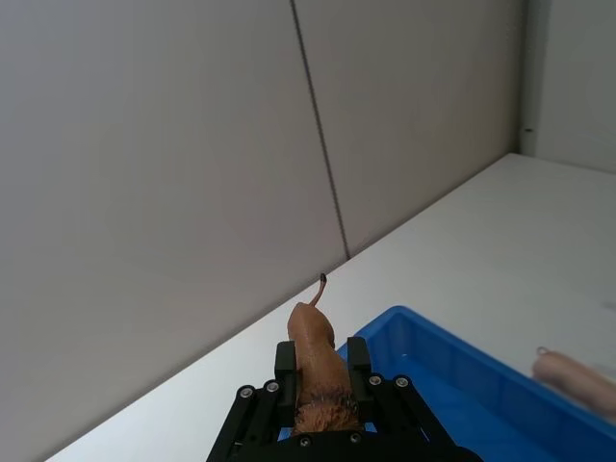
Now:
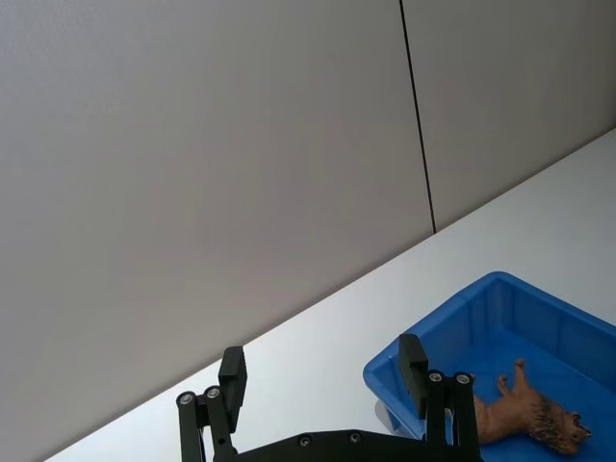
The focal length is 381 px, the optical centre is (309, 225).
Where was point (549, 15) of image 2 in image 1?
[443, 55]
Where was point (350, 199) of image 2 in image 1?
[260, 232]
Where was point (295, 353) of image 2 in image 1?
[204, 397]
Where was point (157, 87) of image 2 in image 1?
[31, 125]
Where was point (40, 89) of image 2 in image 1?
out of view
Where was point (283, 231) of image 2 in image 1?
[189, 269]
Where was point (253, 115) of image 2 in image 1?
[149, 153]
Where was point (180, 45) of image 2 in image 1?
[57, 81]
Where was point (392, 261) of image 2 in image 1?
[306, 290]
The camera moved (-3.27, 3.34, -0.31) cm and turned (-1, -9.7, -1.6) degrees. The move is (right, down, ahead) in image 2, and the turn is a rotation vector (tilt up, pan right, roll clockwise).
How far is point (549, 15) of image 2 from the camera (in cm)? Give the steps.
Same point in image 1: (443, 55)
Lens distortion: small
With the camera's turn undone = (443, 55) rotated by (1, 9.7, 1.6) degrees = (528, 38)
Parallax in y = 38 - 15 = 23 px
Pixels from centre = 38 - 225 = -187 px
Depth = (focal length * move down - pixels from centre * move ahead) / parallax = (381 * 3.34 - (-187) * (-0.31)) / 23 = (1272.54 - 57.97) / 23 = 1214.57 / 23 = 52.8 cm
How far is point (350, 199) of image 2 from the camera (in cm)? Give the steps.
Same point in image 1: (260, 232)
Lens distortion: small
With the camera's turn undone = (260, 232) rotated by (1, 9.7, 1.6) degrees = (325, 225)
Parallax in y = 225 - 199 = 26 px
Pixels from centre = 225 - 225 = 0 px
Depth = (focal length * move down - pixels from centre * move ahead) / parallax = (381 * 3.34 - 0 * (-0.31)) / 26 = (1272.54 - 0) / 26 = 1272.54 / 26 = 48.9 cm
